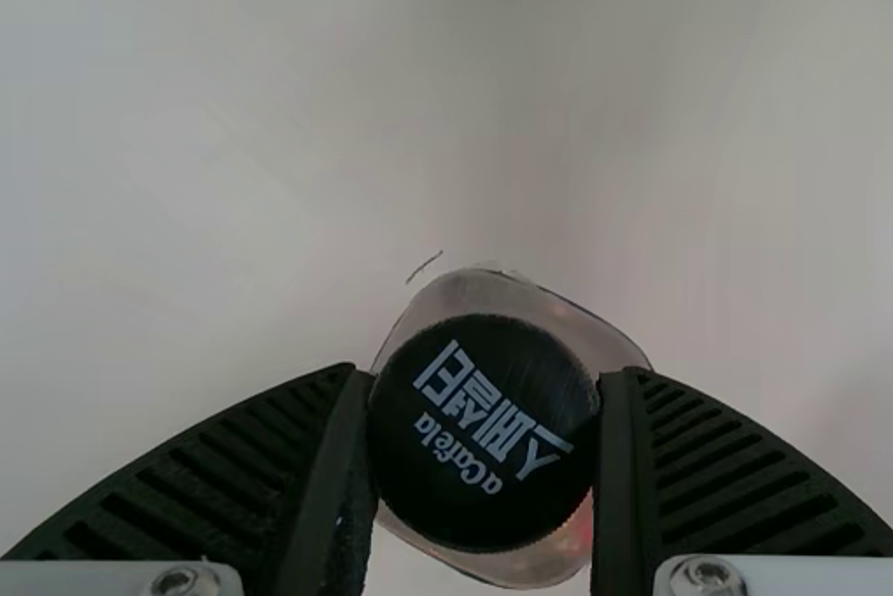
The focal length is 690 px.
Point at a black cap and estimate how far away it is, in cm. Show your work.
Position in the image: (484, 405)
Edge pixels: (473, 551), (491, 317)
Size in the image = √((491 − 473)² + (551 − 317)²) = 235 px
Actual size ≈ 3.9 cm
Distance from the camera = focal length × actual size / size in the image = 690 × 3.9 / 235 = 11.5 cm
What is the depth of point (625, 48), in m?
0.335
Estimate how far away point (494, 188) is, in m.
0.326
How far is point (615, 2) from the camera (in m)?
0.339
